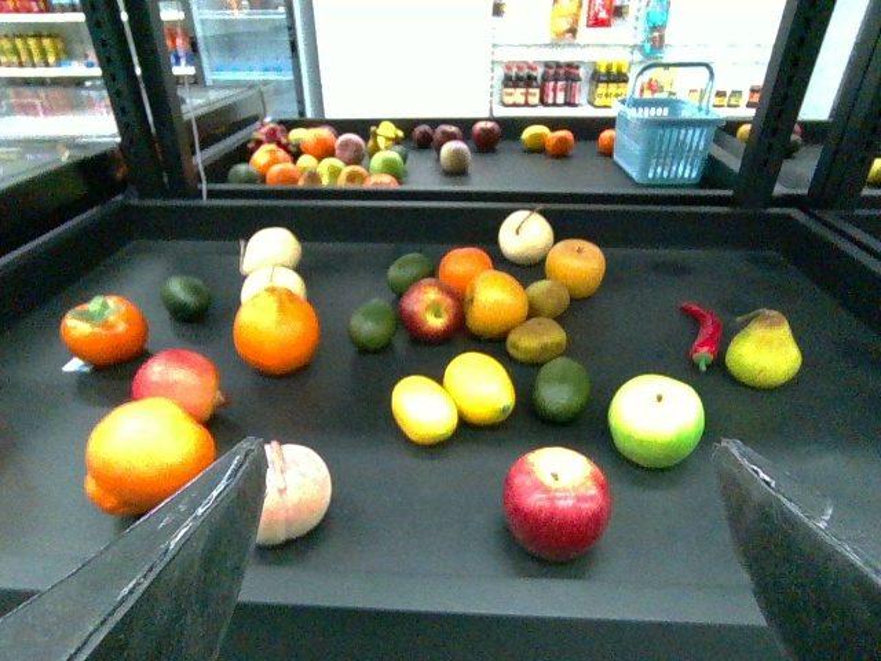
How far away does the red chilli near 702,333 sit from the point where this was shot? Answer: 27.8 inches
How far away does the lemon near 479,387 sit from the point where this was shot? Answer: 22.4 inches
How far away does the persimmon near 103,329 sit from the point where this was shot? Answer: 25.7 inches
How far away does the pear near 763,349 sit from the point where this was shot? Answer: 24.5 inches
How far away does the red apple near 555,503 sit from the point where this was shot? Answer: 16.0 inches
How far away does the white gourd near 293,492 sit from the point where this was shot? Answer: 16.6 inches
